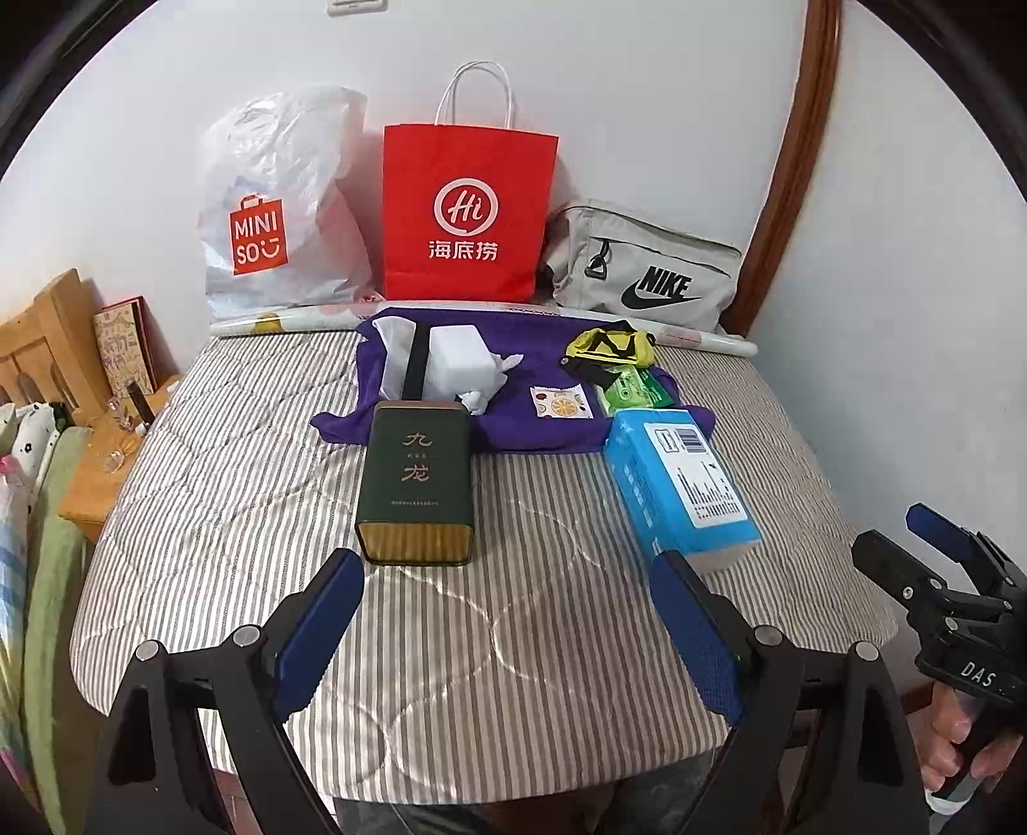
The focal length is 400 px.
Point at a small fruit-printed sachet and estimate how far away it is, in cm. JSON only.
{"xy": [560, 404], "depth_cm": 43.0}
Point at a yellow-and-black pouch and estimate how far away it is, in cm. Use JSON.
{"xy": [610, 343], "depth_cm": 49.4}
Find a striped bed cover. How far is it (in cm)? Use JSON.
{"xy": [256, 514], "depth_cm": 29.3}
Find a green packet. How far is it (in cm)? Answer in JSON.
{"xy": [633, 388], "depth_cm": 41.8}
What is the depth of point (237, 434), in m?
0.347
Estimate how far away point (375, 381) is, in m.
0.370
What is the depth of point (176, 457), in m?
0.312
